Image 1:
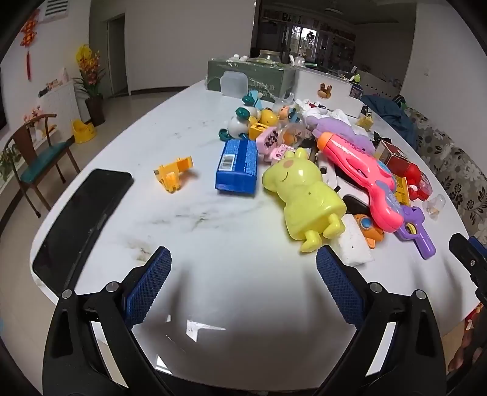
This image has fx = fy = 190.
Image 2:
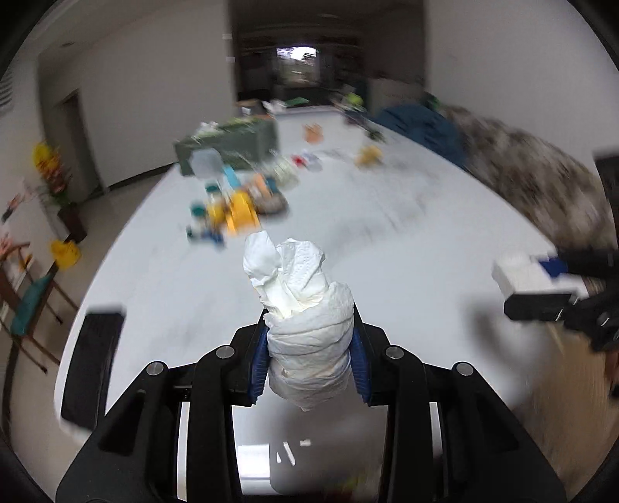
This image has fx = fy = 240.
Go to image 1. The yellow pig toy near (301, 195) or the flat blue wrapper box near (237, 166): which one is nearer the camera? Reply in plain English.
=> The yellow pig toy is closer.
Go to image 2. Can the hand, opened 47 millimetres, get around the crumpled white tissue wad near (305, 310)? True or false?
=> true
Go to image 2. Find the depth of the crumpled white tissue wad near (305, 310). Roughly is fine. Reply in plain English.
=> 87 millimetres, roughly.
